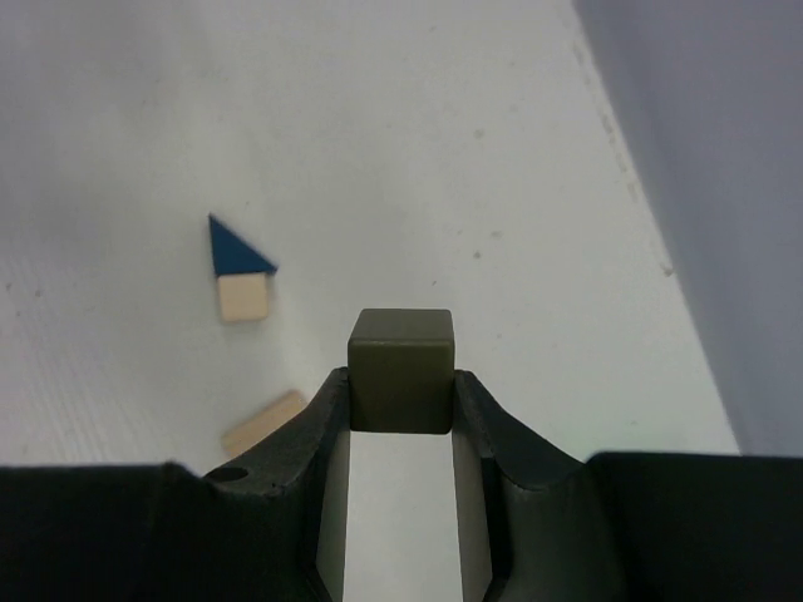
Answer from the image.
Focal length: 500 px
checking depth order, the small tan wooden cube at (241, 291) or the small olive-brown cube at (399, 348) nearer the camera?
Closer: the small olive-brown cube
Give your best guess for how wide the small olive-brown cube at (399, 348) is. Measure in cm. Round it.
Close to 3 cm.
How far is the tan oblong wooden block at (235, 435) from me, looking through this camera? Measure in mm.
Maybe 314 mm.
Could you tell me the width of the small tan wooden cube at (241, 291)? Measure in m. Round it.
Around 0.03 m, I'd say.
